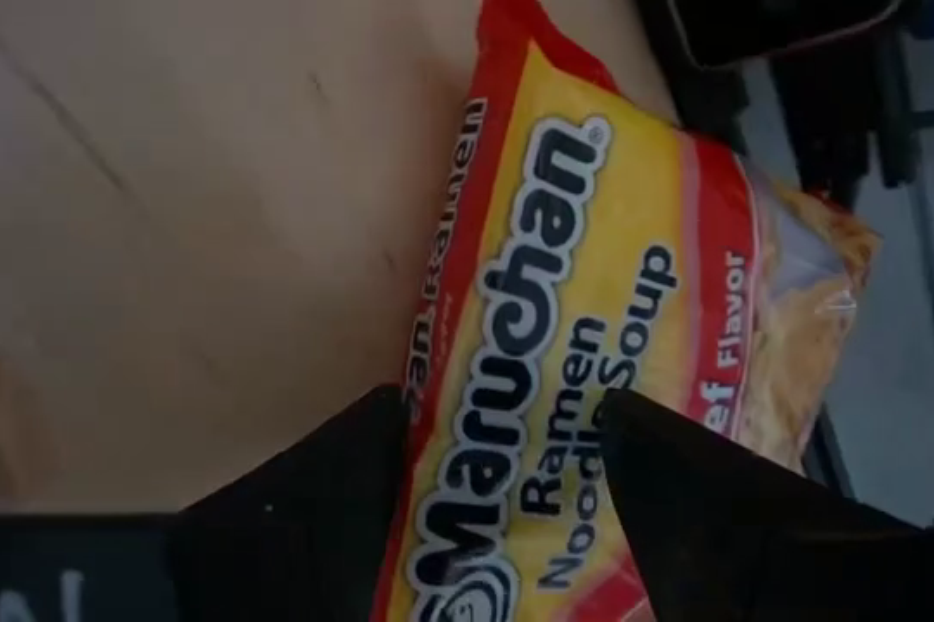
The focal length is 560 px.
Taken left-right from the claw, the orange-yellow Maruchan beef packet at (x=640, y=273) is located 2.4 centimetres to the right.
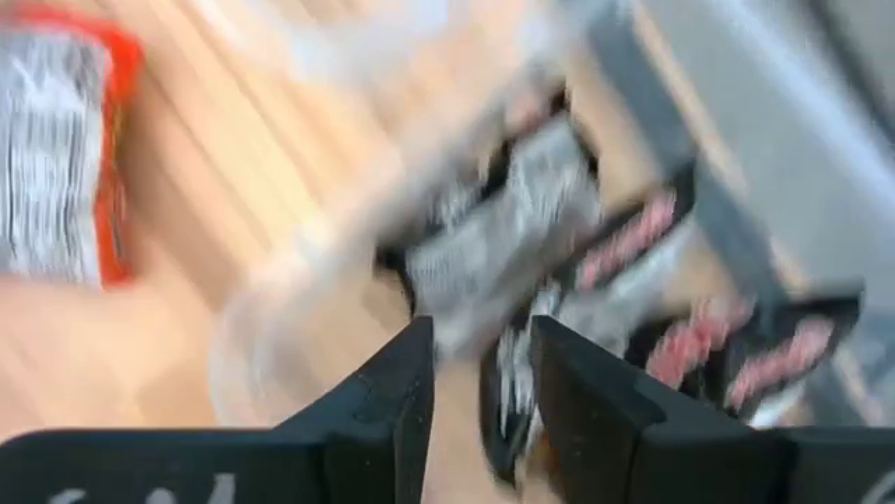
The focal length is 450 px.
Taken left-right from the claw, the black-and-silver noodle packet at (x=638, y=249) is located 7.0 centimetres to the right.
